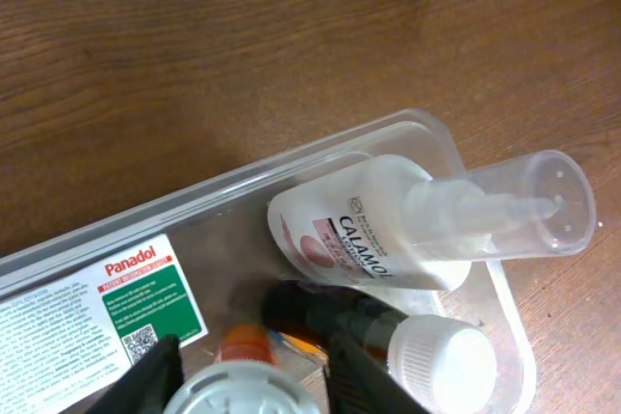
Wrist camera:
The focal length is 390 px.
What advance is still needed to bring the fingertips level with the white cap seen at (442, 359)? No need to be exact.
0.02 meters
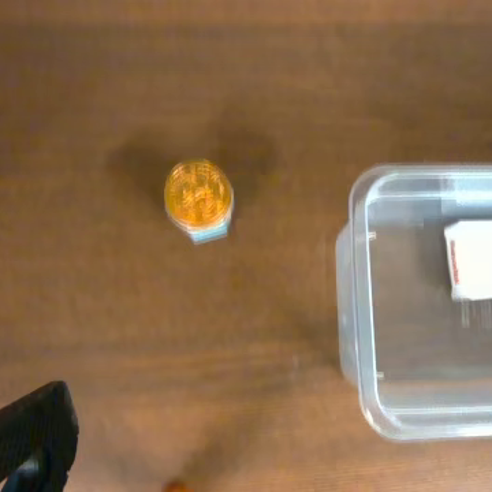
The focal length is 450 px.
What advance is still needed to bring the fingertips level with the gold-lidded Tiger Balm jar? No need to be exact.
0.18 meters
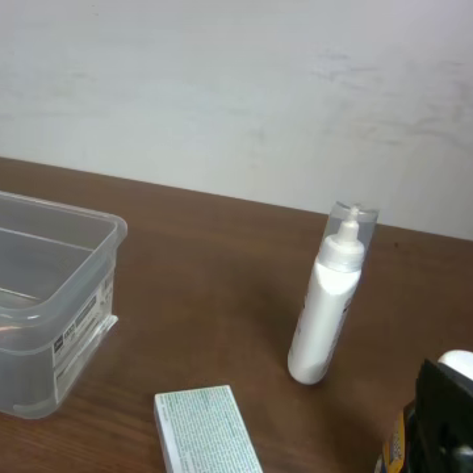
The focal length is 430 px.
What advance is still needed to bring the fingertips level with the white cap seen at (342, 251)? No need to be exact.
0.17 meters
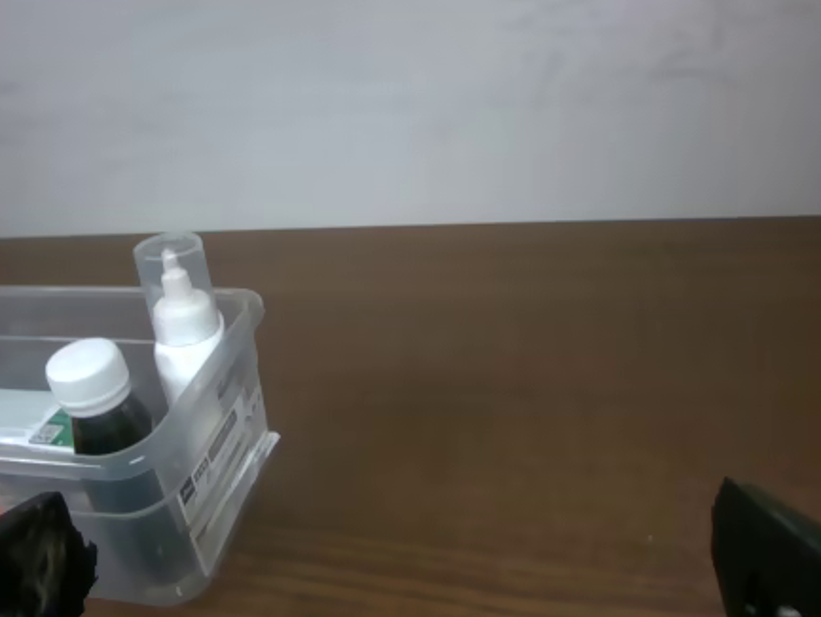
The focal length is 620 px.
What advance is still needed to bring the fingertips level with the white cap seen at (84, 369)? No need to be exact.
0.14 meters
